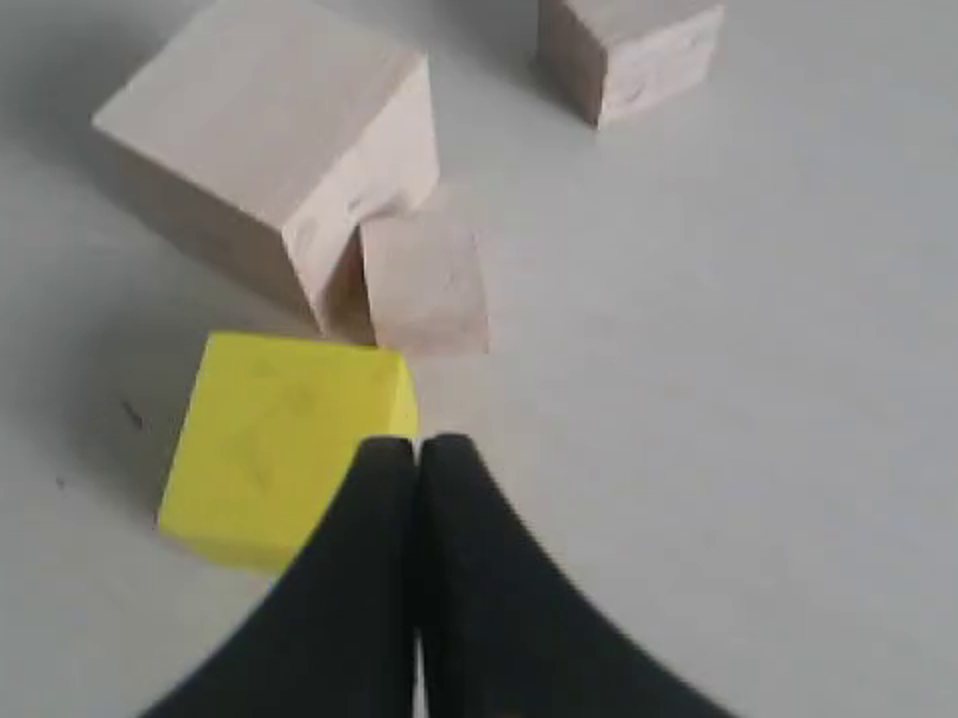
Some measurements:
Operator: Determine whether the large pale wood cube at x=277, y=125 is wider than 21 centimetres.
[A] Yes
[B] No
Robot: B
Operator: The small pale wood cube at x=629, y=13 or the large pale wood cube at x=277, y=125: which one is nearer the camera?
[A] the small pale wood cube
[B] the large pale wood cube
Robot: B
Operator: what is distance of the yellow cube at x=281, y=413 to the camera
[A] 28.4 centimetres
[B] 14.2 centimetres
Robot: A
